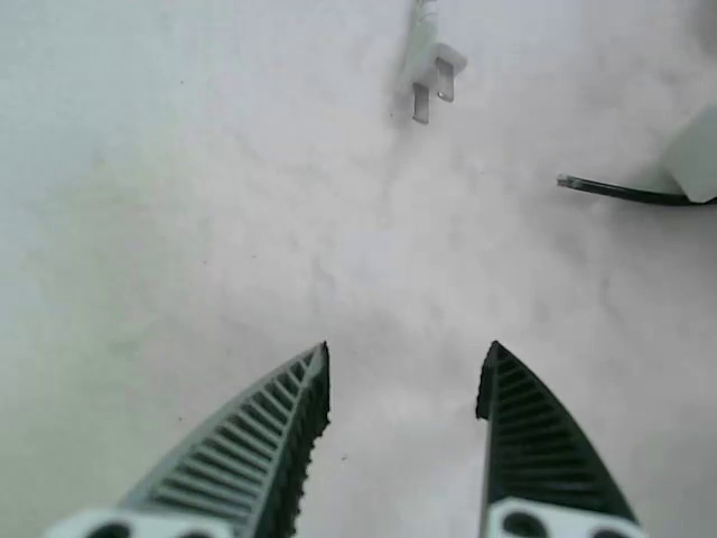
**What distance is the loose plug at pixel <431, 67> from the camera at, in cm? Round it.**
Roughly 16cm.

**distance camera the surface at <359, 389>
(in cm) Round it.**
Somewhere near 17cm.

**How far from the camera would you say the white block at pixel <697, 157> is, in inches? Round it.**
Close to 6in.

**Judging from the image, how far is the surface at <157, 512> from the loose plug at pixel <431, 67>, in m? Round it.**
Looks like 0.14m.

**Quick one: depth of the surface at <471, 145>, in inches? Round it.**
7in.

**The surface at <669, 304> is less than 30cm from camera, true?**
Yep

